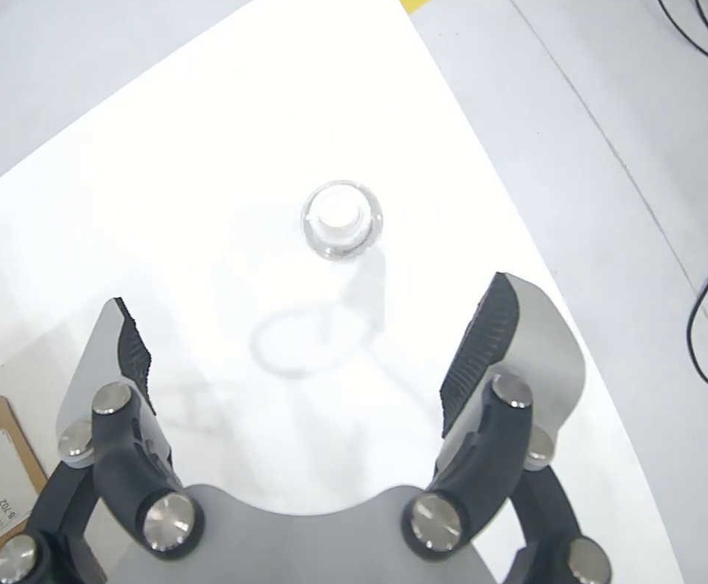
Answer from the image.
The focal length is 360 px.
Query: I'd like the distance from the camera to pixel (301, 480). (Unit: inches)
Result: approximately 11.1 in
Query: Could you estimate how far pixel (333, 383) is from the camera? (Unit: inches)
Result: approximately 10.7 in
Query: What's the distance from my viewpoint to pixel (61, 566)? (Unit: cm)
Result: approximately 6.1 cm
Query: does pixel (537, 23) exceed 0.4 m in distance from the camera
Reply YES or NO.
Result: YES
